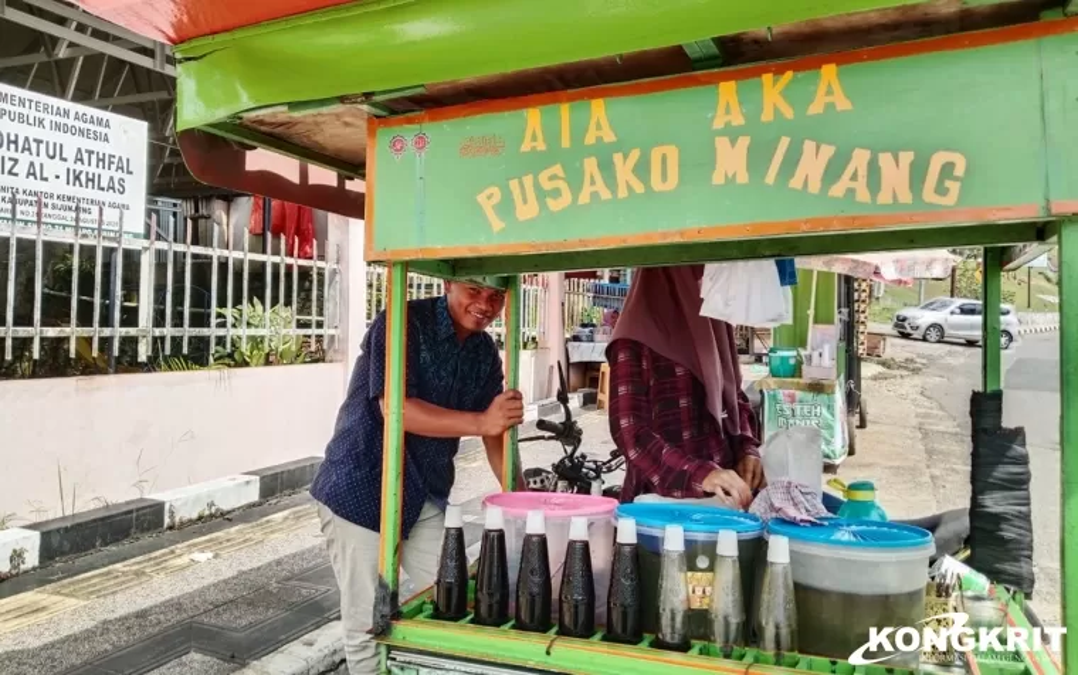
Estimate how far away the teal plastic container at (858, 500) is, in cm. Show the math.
Edge pixels: (835, 512), (886, 513)
True span ≈ 14.8 cm
Span in the image = sqrt((886 - 835)^2 + (513 - 512)^2) = 51 px
Focal length ≈ 740 px
Depth = focal length * true span / span in the image = 740 * 14.8 / 51 = 214.7 cm
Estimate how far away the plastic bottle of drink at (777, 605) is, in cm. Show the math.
Edge pixels: (777, 534), (777, 660)
True span ≈ 26.9 cm
Span in the image = 660 - 534 = 126 px
Depth = focal length * true span / span in the image = 740 * 26.9 / 126 = 158.0 cm
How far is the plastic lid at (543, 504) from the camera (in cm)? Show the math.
Edge pixels: (482, 504), (618, 504)
True span ≈ 37.1 cm
Span in the image = 618 - 482 = 136 px
Depth = focal length * true span / span in the image = 740 * 37.1 / 136 = 201.9 cm
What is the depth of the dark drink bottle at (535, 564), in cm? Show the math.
Edge pixels: (533, 511), (532, 631)
True span ≈ 28.3 cm
Span in the image = sqrt((533 - 532)^2 + (631 - 511)^2) = 120 px
Depth = focal length * true span / span in the image = 740 * 28.3 / 120 = 174.5 cm
